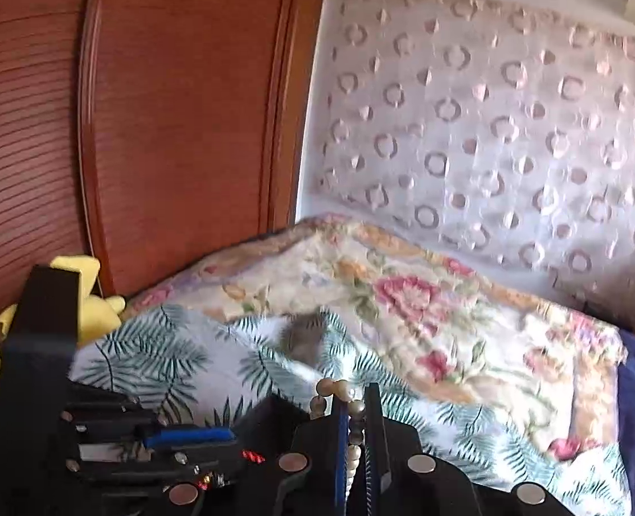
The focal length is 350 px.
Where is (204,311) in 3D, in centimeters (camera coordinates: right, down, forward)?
(-27.5, 12.2, 81.5)

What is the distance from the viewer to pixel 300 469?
0.238ft

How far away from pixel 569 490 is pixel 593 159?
163.2 centimetres

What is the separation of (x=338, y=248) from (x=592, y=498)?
110.0cm

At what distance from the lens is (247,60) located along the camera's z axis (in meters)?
1.03

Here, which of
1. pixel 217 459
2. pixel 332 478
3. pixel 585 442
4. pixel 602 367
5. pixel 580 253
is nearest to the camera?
pixel 332 478

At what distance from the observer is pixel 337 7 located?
183.2 cm

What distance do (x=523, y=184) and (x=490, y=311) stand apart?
3.199 feet

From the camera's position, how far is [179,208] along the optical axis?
3.399 ft

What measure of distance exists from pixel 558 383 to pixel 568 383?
37 millimetres

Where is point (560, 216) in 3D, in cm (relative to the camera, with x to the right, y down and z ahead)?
(127.4, -26.7, 154.2)

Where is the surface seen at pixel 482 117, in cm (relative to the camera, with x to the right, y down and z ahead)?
(85.1, -78.6, 163.0)

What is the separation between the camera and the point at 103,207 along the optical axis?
31.56 inches

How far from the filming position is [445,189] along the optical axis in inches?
74.26

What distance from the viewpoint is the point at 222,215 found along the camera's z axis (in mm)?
1210

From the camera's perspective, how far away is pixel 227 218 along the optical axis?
123.8cm

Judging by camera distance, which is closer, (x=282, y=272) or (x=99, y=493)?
(x=99, y=493)

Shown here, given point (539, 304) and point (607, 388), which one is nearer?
point (607, 388)

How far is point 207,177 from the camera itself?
1.09 m

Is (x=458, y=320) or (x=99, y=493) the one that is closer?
(x=99, y=493)

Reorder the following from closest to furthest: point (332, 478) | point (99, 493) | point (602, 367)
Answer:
1. point (332, 478)
2. point (99, 493)
3. point (602, 367)

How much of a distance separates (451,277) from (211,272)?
819 mm

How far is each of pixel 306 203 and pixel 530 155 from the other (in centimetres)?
148.8
